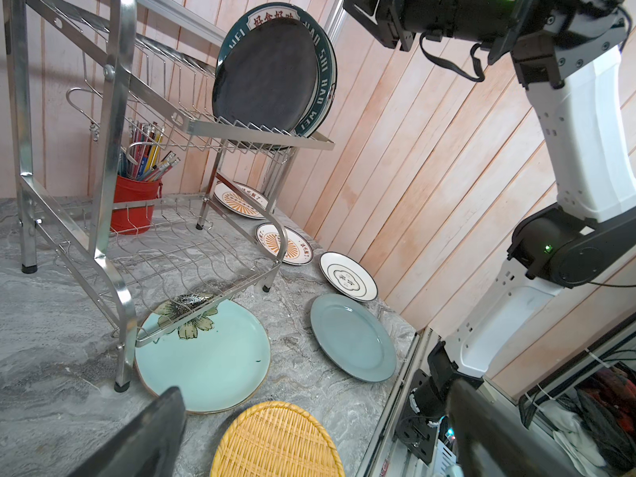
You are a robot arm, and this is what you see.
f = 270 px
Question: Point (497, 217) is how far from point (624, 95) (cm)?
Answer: Approximately 32.0 centimeters.

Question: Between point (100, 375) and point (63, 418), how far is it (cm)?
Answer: Approximately 5.2 centimeters.

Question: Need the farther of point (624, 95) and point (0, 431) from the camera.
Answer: Point (624, 95).

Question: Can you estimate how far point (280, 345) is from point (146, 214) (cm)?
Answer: Approximately 36.4 centimeters.

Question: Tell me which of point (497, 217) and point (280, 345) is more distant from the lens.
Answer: Point (497, 217).

